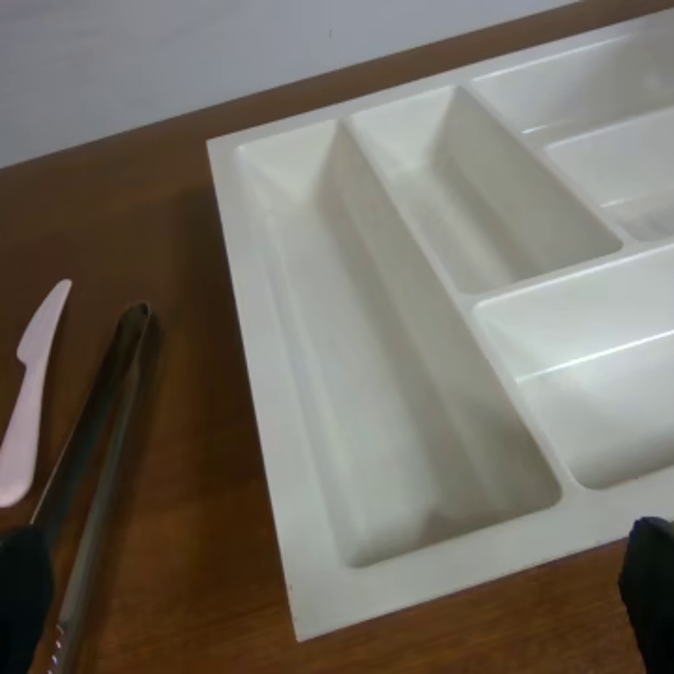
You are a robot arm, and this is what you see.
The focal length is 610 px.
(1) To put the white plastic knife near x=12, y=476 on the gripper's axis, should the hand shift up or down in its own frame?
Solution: down
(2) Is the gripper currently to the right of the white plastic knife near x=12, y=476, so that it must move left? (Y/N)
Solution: Y
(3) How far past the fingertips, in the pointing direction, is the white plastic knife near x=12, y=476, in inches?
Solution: 6.4
